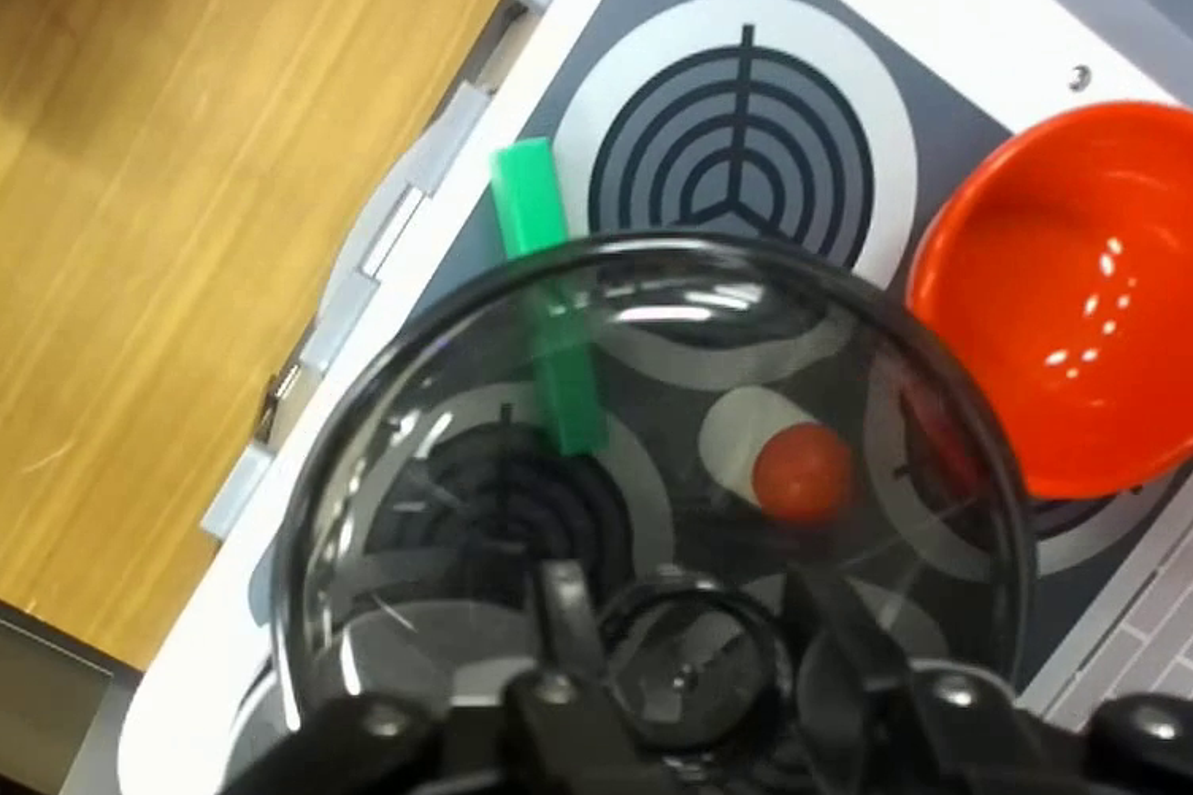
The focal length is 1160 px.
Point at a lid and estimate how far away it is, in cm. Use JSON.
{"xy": [619, 413], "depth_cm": 19.8}
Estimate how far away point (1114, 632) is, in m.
0.421
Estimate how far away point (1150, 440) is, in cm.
34.0
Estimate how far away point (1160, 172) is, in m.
0.326
